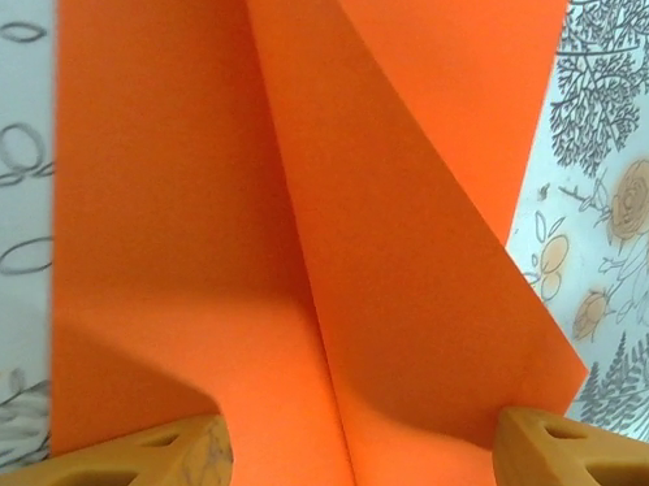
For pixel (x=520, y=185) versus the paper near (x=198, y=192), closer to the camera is the paper near (x=198, y=192).
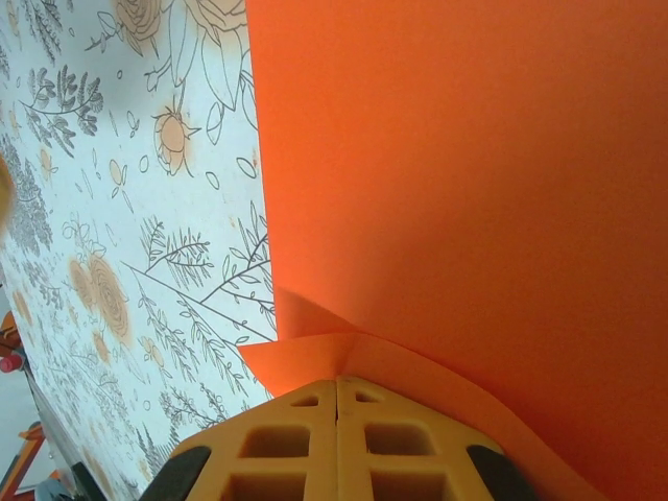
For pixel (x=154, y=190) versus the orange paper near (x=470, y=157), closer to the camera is the orange paper near (x=470, y=157).
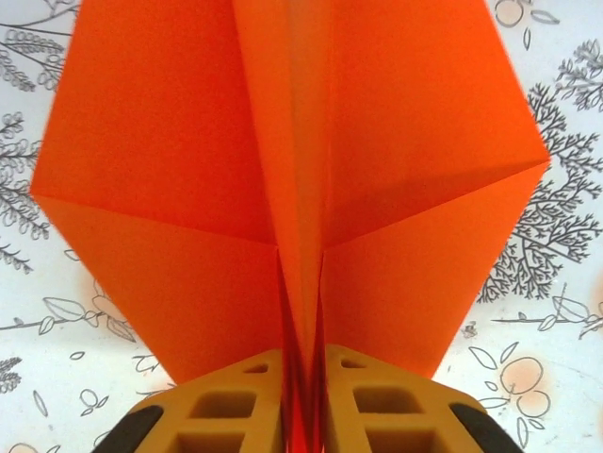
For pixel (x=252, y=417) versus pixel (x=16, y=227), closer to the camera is pixel (x=252, y=417).
